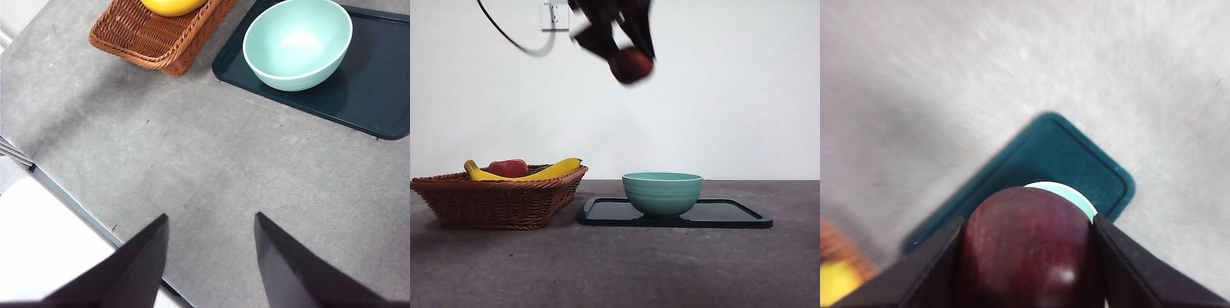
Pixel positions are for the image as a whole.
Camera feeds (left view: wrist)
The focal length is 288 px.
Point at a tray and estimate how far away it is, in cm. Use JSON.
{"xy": [371, 97], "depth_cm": 32.8}
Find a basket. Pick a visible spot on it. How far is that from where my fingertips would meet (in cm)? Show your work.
Where the fingertips would meet: at (212, 222), depth: about 12.3 cm
Basket: at (159, 39), depth: about 48.9 cm
Ahead = object depth - fingertip depth = 48.9 - 12.3 = 36.6 cm
Right of the fingertips: about -8.6 cm
Down from the fingertips: about -22.1 cm
Straight-line distance = sqrt(ahead^2 + right^2 + down^2) = sqrt(36.6^2 + (-8.6)^2 + (-22.1)^2) = 43.6 cm
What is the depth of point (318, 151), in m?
0.327
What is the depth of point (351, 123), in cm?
31.9
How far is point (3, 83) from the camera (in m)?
0.615
